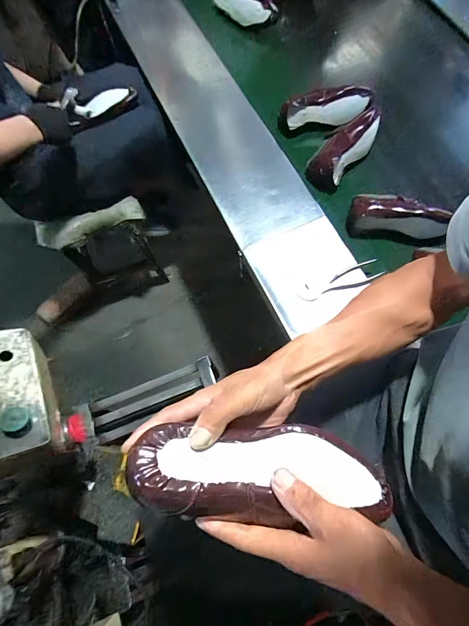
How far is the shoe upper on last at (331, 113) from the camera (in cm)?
91.2
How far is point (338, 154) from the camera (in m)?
0.83
